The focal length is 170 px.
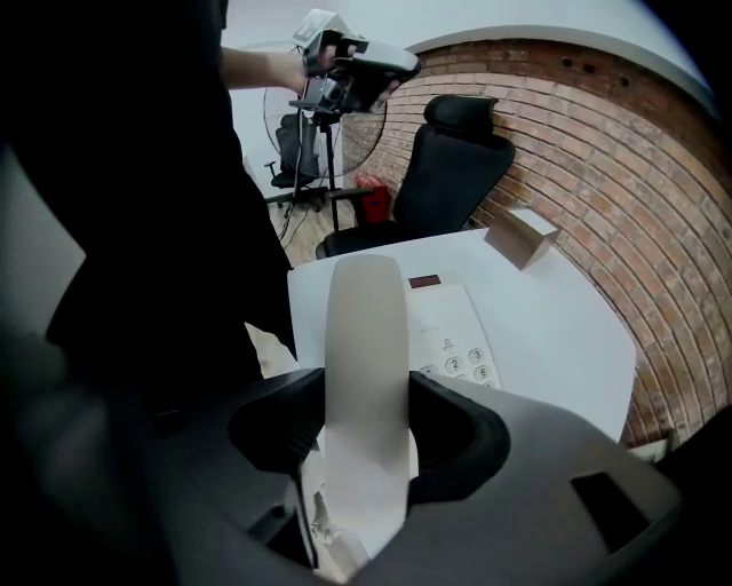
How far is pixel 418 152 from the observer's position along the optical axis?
73.5cm

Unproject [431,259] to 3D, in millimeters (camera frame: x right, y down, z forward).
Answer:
(131, -60, 339)

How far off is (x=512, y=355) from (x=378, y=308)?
0.841 feet

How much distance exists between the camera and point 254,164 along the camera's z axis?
2057 millimetres

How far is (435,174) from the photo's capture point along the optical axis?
679 millimetres

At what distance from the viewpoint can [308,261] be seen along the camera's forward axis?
5.485ft

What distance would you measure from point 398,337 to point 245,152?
3.29 metres

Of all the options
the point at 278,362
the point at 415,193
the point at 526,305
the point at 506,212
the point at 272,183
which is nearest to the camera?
the point at 526,305

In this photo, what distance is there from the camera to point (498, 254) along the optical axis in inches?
14.32

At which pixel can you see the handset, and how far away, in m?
[367, 321], 0.098 m

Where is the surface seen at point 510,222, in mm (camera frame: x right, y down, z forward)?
(328, -152, 316)

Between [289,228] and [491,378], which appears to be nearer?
[491,378]

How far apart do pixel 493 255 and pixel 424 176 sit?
0.60m

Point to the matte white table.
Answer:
(559, 333)

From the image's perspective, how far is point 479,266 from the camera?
33.2 cm

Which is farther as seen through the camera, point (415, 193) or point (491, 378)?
point (415, 193)

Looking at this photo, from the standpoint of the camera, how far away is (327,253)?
87.7 centimetres

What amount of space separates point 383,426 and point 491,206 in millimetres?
902

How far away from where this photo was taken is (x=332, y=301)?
105mm
